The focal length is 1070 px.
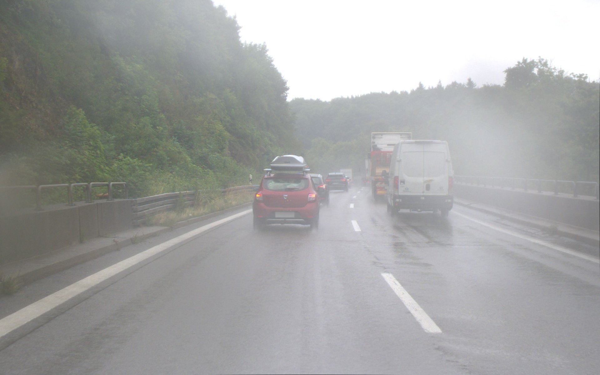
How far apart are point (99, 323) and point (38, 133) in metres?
24.8

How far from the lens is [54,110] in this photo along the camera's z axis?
3883 cm

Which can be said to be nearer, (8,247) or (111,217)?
(8,247)

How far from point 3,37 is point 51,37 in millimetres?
5223

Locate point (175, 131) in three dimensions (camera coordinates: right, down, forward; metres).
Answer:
(-6.27, -2.68, 54.71)

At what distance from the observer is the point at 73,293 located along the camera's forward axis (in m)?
13.2

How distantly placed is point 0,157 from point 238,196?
1399 cm

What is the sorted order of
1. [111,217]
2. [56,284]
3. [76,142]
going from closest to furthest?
[56,284] → [111,217] → [76,142]

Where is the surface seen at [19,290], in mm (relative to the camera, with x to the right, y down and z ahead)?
(-3349, 1274, 12878)

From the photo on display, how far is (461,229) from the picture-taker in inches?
1343

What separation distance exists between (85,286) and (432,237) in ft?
71.2

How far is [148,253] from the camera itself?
19527 mm

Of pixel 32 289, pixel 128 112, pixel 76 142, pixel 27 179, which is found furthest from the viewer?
pixel 128 112

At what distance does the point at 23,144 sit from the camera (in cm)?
3456

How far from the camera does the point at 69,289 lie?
1348 cm

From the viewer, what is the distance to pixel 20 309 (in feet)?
38.0

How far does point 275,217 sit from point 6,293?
14.5m

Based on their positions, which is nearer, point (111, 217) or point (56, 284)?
point (56, 284)

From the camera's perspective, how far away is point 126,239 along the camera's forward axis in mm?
20362

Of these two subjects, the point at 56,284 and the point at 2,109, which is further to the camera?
the point at 2,109

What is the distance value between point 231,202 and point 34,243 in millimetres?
23208

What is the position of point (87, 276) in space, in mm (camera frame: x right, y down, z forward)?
(-3031, 1325, 15389)

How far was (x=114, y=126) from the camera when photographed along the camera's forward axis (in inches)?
1711
